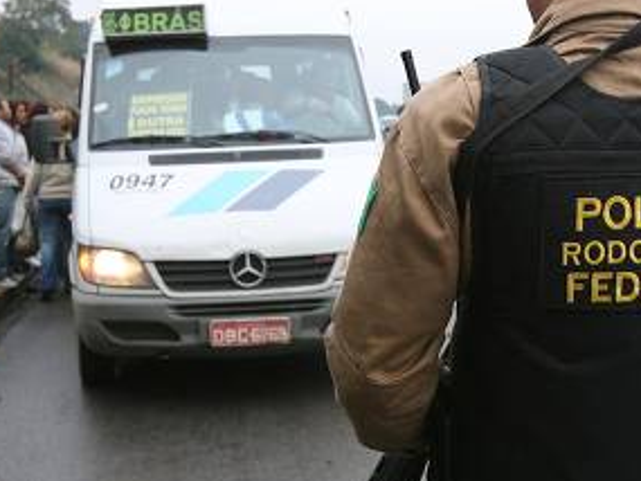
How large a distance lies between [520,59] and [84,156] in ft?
18.7

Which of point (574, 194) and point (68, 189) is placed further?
point (68, 189)

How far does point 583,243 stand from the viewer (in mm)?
1613

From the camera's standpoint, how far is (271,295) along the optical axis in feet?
19.7

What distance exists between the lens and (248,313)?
6.04m

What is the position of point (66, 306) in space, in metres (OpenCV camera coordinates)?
(-2.28, 0.60, 10.31)

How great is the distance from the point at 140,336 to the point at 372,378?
454 centimetres

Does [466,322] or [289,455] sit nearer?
[466,322]

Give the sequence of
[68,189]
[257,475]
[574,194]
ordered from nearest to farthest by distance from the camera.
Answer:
[574,194] < [257,475] < [68,189]

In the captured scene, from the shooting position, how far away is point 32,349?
826 cm

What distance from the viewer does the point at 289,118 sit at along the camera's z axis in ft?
24.0

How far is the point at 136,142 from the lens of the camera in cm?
715

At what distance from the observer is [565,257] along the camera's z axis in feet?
5.32

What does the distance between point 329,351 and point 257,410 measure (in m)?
4.52

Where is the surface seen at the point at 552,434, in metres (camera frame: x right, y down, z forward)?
(0.33, 0.28, 1.65)

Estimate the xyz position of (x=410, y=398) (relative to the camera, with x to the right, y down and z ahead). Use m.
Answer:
(0.14, 0.24, 1.75)

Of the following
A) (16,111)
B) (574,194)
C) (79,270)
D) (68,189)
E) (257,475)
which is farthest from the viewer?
(16,111)

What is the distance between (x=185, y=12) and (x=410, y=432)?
20.5ft

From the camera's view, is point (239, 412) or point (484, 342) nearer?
point (484, 342)

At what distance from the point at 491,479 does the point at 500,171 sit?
46 centimetres

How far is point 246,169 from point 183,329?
108 cm

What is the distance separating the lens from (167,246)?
6.03 metres

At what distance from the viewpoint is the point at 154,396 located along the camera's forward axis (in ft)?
21.9
